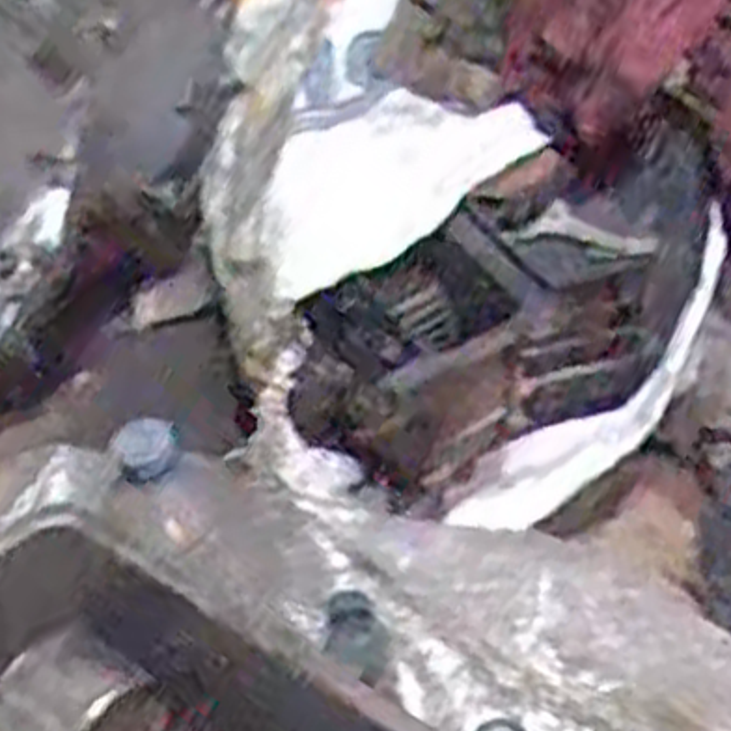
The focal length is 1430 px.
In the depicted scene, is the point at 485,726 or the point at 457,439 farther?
the point at 457,439

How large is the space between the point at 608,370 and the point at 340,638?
277mm

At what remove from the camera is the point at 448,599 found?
98.0 centimetres

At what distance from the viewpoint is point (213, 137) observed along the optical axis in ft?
3.970

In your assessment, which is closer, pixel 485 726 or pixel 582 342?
pixel 485 726

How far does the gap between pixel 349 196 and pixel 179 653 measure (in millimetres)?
427

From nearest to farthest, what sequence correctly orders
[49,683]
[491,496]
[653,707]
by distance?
1. [49,683]
2. [653,707]
3. [491,496]

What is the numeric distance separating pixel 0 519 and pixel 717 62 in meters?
0.623

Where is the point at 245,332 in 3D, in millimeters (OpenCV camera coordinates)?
(-89, -24, 1060)

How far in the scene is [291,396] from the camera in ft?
3.321

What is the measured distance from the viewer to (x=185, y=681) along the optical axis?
0.728 meters

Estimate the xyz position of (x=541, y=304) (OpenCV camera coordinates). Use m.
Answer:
(0.127, -0.044, 1.029)

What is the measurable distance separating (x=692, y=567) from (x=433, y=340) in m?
0.267

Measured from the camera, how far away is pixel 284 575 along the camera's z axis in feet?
3.339

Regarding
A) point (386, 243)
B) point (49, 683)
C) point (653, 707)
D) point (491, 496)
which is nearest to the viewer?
point (49, 683)

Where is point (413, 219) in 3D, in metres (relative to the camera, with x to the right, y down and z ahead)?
(0.034, -0.103, 1.011)

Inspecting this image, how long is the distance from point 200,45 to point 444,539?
18.52 inches

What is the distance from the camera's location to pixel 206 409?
4.176ft

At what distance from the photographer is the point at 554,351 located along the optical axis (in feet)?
3.421

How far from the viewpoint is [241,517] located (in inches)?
40.53

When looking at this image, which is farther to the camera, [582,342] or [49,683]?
[582,342]

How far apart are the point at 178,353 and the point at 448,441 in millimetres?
302

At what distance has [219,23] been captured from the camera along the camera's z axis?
1198 mm
